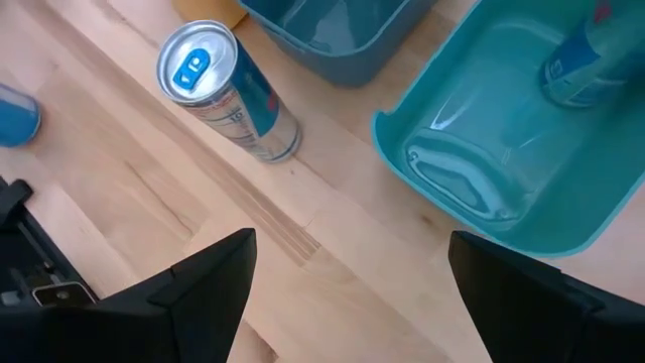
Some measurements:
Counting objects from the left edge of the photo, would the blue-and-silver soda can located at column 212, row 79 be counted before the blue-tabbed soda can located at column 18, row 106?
no

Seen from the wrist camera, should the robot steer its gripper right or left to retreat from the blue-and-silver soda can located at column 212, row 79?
right

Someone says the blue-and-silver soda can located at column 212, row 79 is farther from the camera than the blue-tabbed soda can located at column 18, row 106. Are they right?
no

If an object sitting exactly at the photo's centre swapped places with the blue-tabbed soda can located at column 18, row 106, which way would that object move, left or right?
left

